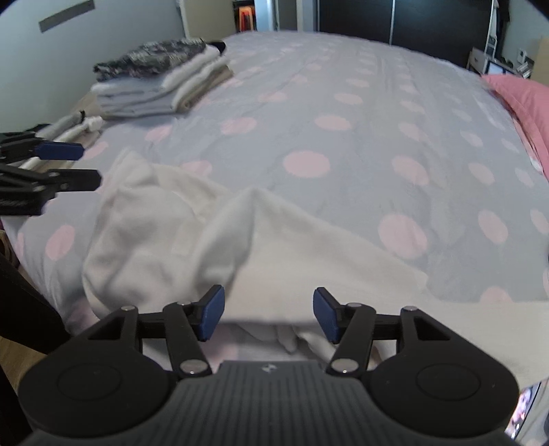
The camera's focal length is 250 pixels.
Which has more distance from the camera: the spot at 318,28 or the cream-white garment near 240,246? spot at 318,28
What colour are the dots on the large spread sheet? The dots are pale pink.
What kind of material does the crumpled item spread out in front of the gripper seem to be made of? Soft fabric
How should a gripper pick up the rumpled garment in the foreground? Pinch an edge and lift gently
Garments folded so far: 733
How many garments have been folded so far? So far, 733 garments have been folded.
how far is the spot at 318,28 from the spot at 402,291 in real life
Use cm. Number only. 264.9
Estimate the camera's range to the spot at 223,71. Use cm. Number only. 65.5
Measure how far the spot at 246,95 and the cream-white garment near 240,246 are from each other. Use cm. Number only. 48.8
